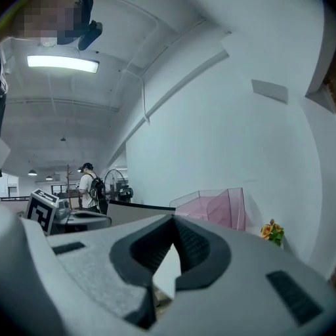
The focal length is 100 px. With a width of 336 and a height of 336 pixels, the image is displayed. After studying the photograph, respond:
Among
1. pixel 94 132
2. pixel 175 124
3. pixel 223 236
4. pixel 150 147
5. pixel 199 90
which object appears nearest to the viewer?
pixel 223 236

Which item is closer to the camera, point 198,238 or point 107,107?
point 198,238

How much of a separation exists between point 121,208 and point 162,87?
1.36 meters

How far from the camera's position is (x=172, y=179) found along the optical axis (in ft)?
3.34

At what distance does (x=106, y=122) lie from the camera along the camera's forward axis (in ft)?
9.82

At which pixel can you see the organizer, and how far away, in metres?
(215,207), 0.396 metres

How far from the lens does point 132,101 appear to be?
1745 millimetres

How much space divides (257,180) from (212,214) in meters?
0.38

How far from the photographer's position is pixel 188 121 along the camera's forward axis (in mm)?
843

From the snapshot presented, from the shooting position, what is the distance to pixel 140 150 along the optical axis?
61.78 inches

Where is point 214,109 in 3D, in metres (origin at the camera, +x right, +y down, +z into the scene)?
(0.351, -0.458, 0.651)

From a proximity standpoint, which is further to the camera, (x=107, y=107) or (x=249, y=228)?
(x=107, y=107)

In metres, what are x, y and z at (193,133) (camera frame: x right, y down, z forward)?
(0.215, -0.299, 0.810)

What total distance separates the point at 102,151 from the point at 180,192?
4.59 metres

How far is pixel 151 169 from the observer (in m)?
1.32

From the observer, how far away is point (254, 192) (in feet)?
1.53

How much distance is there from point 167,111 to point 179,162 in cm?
63.3

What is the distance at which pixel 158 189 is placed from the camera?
1.23 metres
